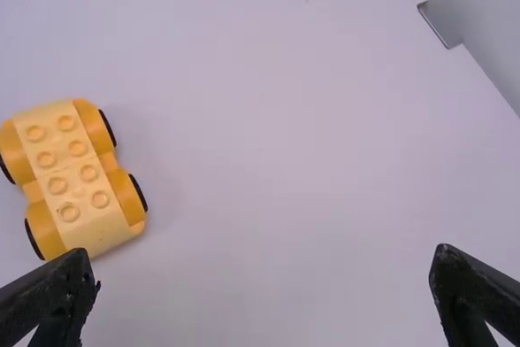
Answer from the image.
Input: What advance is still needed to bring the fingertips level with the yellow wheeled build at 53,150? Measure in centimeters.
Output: 9.1
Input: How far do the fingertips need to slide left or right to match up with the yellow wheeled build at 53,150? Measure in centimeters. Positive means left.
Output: 11.1
